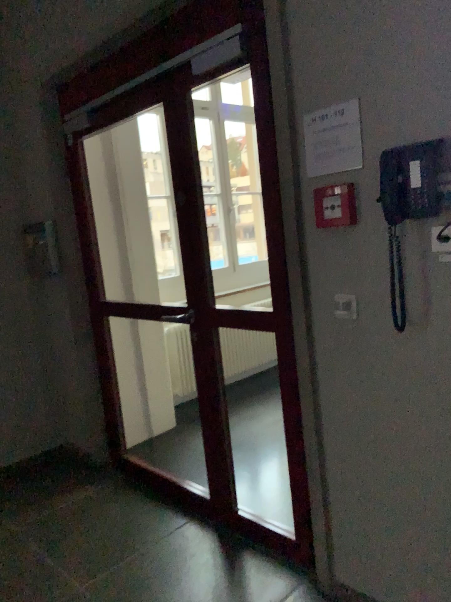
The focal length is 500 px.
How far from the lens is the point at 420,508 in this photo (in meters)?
1.63

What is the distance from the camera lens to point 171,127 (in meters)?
2.29

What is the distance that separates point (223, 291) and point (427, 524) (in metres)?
3.19

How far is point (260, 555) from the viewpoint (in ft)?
7.23

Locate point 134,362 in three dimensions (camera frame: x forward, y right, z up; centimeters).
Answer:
(356, -64, -48)

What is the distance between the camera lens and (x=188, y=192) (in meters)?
2.30

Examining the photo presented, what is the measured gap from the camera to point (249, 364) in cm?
467

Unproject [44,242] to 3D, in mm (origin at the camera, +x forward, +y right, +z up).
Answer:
(3320, -1190, 345)

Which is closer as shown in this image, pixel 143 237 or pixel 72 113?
pixel 72 113

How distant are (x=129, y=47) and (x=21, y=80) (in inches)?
46.4

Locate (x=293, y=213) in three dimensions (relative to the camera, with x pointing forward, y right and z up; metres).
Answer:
(1.80, 0.25, 0.29)

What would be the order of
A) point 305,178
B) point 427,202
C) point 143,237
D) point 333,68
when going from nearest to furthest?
point 427,202, point 333,68, point 305,178, point 143,237

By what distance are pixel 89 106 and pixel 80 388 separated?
5.87ft

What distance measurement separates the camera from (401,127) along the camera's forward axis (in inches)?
57.8

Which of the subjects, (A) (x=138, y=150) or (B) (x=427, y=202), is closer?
(B) (x=427, y=202)

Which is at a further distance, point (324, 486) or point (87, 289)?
point (87, 289)

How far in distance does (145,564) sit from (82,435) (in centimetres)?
139

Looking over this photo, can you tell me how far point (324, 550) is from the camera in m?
1.99

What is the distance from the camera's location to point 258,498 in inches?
103

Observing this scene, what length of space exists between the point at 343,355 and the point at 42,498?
6.96 ft

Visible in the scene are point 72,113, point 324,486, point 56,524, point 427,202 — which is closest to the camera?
point 427,202

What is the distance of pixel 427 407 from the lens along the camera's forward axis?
156cm

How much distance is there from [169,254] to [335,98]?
10.2ft
